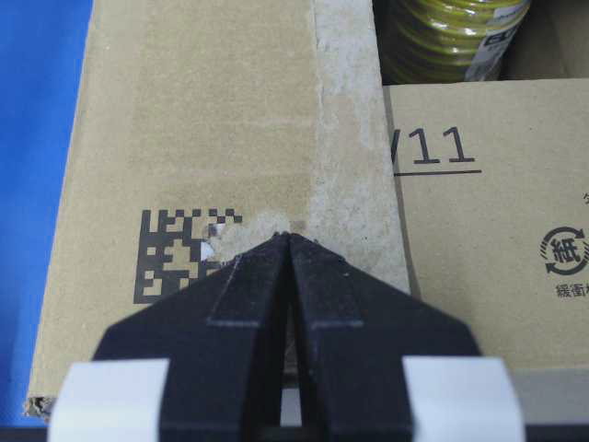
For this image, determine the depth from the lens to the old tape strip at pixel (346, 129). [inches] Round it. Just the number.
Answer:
7
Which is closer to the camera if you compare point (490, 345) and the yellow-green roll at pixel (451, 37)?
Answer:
point (490, 345)
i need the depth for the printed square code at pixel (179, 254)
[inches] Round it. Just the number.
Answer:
7
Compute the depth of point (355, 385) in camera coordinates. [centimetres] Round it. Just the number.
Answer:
8
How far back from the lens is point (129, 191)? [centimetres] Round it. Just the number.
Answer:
18
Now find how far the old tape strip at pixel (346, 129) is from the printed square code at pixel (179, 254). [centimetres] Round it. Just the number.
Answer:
7
